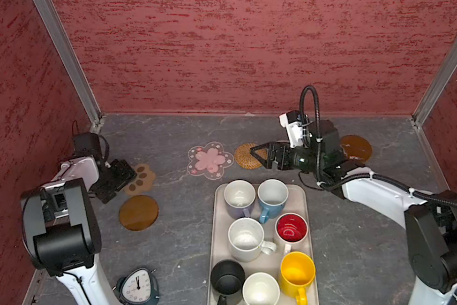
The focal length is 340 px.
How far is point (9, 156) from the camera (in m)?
0.824
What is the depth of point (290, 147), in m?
0.826
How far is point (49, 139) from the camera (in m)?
0.994
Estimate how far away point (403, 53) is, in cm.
106.3
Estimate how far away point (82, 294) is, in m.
0.577
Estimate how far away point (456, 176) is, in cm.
107.6
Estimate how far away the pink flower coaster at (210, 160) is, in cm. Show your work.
Opposite edges: (187, 160), (234, 160)
True size ≈ 15.2 cm
Size in the image = 234 - 187 = 47 px
Depth = focal length · true size / size in the image = 340 · 15.2 / 47 = 110.0 cm
